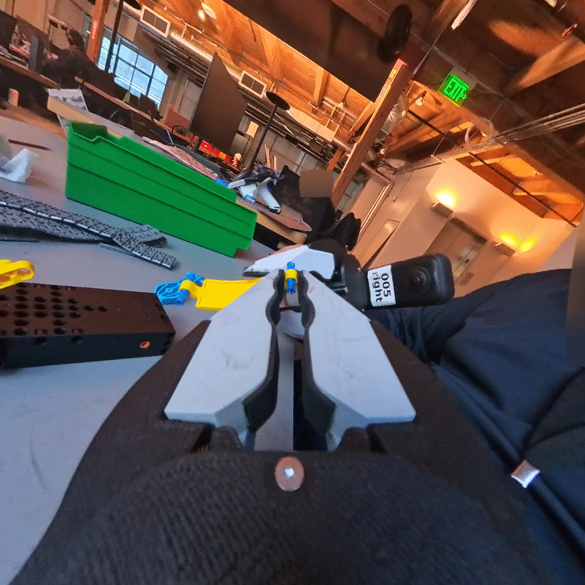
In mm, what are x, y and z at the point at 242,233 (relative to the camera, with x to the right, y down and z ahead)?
(-96, -112, 487)

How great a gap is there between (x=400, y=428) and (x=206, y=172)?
900mm

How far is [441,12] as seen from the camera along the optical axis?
285.7 centimetres

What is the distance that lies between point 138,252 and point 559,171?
531.5 cm

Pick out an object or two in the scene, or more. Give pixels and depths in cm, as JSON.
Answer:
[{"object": "grey tabletop", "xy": [55, 403], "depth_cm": 14.0}]

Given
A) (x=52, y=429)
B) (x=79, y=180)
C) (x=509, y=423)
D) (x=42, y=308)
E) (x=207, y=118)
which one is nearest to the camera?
(x=52, y=429)

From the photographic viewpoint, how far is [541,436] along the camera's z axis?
0.616ft

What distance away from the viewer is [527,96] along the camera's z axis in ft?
10.71

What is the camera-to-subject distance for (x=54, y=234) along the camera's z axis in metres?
0.26

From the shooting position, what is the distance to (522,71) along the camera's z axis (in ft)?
10.22

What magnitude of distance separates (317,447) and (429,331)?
0.794 ft

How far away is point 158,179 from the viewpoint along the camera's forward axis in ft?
1.30

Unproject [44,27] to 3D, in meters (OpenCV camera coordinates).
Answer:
(-4.486, -4.771, 4.649)

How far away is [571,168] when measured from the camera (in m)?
3.52

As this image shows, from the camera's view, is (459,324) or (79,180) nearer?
(459,324)

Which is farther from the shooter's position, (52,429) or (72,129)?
(72,129)

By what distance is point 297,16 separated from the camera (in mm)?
3301

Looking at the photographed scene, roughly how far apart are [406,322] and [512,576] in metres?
0.39
